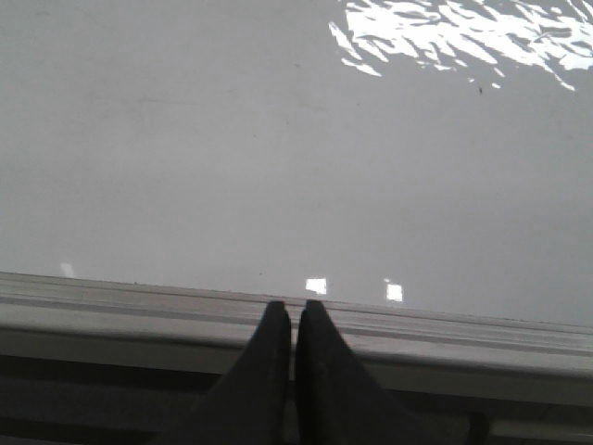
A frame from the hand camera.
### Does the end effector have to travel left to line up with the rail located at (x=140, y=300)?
Yes.

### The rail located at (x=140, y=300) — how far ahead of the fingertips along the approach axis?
54 millimetres.

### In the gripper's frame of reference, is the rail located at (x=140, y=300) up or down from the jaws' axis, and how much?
24 millimetres down.

